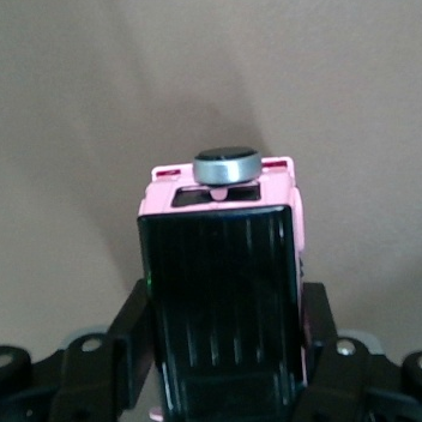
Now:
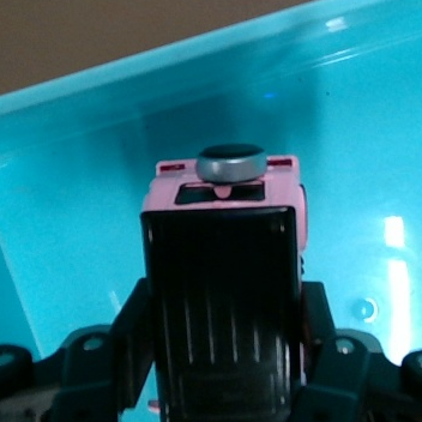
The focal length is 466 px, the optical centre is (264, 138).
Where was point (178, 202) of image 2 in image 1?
moved
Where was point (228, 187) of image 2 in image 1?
moved
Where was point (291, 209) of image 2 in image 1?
moved
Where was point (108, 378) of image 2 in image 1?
on the gripper
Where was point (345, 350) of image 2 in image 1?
on the gripper
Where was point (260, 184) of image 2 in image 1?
moved
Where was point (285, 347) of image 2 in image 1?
moved
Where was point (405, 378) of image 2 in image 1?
on the gripper
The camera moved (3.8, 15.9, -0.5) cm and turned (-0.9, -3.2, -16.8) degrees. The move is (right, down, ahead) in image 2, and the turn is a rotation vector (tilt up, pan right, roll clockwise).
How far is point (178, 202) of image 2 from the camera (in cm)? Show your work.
In image 1: it moved, so can't triangulate
Depth by eye: about 12.7 cm
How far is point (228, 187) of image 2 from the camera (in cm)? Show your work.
In image 1: it moved, so can't triangulate
Depth by eye: about 13.1 cm
